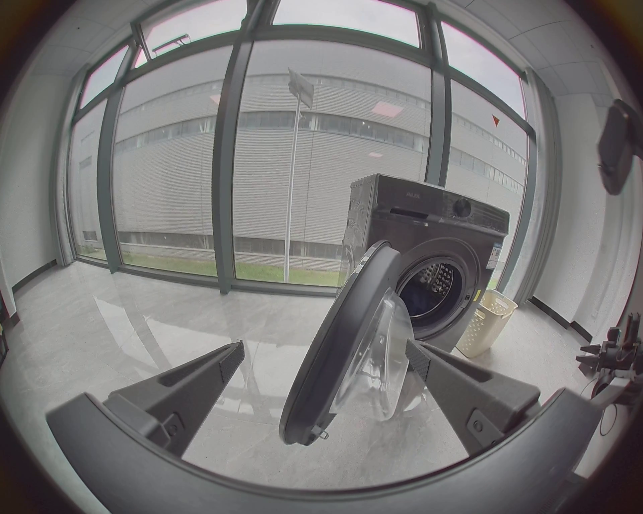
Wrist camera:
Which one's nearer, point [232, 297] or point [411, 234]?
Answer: Point [411, 234] is closer.
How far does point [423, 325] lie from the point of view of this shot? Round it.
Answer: Its depth is about 25 inches.
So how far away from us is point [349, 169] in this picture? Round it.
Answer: It's roughly 44 inches from the lens.
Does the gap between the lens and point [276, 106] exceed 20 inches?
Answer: yes
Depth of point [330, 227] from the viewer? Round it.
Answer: 49 inches or so.
